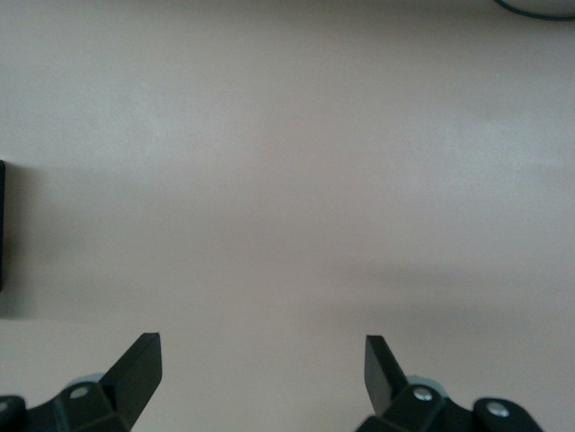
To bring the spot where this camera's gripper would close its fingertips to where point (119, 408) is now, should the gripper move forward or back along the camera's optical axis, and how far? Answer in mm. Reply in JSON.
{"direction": "back", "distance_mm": 47}

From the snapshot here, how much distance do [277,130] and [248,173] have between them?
0.082 m

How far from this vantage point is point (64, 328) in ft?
1.874

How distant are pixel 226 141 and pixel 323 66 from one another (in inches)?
7.56

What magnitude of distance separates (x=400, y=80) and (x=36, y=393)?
79.0cm

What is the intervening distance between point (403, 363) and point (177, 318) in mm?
390

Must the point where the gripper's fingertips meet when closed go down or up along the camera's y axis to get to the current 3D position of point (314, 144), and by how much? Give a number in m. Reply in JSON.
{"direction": "up", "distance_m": 0.175}

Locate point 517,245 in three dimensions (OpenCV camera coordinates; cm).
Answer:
(37.9, 4.6, 57.5)

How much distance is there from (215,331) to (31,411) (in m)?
0.496

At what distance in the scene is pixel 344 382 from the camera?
0.591 meters

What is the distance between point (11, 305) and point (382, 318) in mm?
613

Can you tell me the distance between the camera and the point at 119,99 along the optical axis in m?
0.539

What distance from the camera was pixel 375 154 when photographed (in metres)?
0.556

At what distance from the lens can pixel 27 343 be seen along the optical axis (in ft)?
1.876

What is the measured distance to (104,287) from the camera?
0.566 m

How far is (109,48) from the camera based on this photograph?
53.1cm

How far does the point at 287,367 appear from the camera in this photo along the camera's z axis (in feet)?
1.924

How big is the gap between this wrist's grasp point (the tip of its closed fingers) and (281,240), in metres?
0.402

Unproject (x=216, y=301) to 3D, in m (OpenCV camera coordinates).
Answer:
(-0.121, 0.139, 0.572)

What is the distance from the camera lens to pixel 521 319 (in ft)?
1.928

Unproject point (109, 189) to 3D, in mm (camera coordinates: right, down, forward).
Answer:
(-288, -45, 552)

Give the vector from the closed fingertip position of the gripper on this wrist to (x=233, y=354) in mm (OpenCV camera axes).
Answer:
(-84, 170, 418)

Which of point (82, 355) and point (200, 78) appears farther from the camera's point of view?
point (82, 355)
